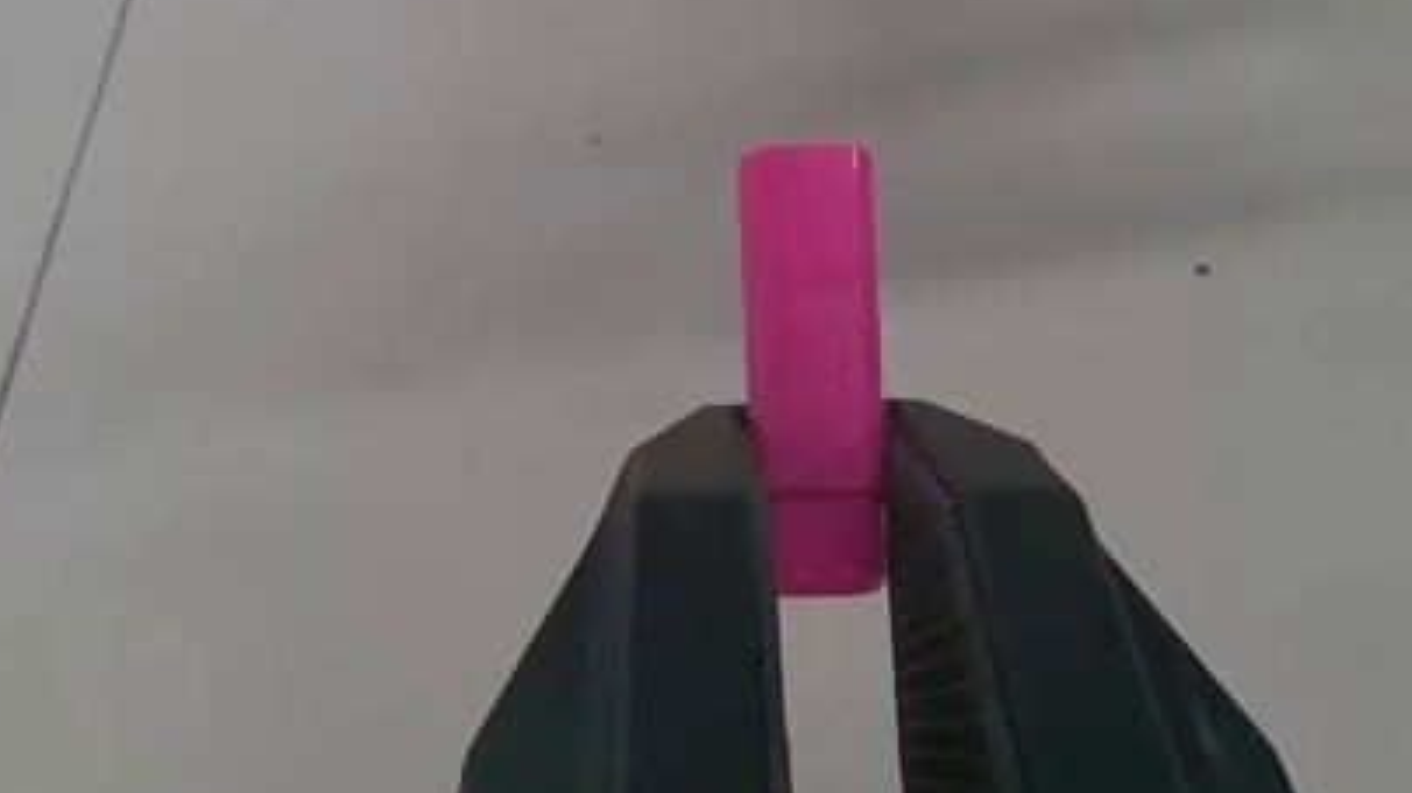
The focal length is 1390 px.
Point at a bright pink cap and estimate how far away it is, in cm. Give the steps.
Pixel: (805, 193)
Edges: (805, 144), (822, 594)
Size in pixels = sqrt((822 - 805)**2 + (594 - 144)**2) = 450 px
True size ~ 3.2 cm
Distance = focal length * true size / size in pixels = 1390 * 3.2 / 450 = 9.9 cm
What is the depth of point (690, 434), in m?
0.095
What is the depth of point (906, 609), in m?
0.088
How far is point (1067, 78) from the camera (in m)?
0.235
